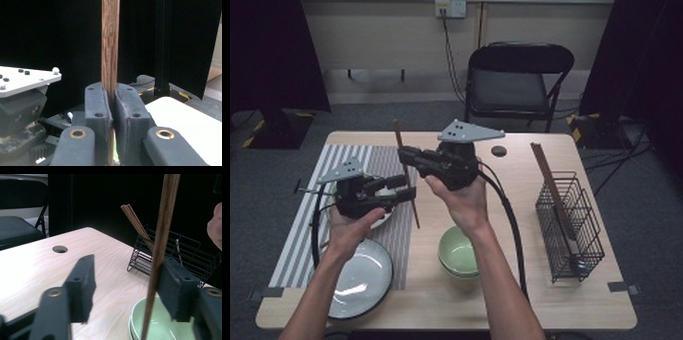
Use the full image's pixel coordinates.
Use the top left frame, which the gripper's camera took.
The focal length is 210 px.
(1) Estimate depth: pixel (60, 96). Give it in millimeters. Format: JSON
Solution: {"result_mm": 1437}
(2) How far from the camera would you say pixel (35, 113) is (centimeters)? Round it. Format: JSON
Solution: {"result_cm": 17}
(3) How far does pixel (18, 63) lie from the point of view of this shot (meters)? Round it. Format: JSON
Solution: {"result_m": 1.16}
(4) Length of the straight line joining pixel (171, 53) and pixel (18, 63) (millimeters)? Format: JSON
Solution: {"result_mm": 1065}
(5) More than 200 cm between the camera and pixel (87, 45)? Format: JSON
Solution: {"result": false}
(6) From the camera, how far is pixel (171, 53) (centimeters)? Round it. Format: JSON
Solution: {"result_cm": 159}
